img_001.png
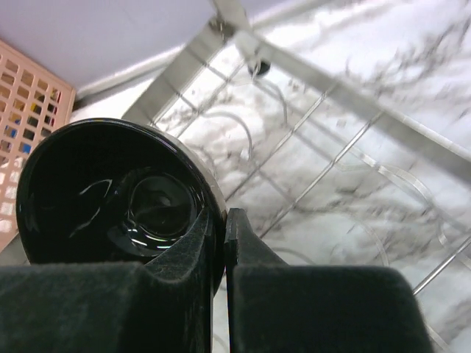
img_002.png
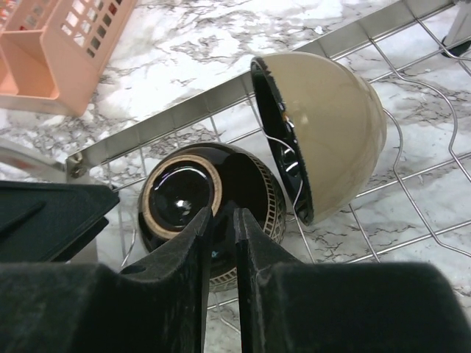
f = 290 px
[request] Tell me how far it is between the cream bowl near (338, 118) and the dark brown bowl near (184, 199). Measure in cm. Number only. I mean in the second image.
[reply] 10.1
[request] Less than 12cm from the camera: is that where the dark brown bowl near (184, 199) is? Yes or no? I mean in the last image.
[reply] no
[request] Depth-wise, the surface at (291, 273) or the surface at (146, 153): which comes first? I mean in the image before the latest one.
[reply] surface at (291, 273)
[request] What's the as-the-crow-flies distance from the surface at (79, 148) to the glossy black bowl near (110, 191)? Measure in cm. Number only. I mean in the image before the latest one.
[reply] 3.7
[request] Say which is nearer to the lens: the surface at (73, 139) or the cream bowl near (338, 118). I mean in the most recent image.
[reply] cream bowl near (338, 118)
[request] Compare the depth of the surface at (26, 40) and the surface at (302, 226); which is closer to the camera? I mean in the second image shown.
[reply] surface at (302, 226)
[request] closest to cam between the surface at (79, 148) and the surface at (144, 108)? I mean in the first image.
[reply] surface at (79, 148)
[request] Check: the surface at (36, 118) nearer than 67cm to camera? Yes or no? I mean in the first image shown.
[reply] yes
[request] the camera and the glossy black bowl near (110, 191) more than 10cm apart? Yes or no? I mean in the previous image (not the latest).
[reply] yes
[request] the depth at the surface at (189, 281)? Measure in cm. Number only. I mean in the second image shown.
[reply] 7.5
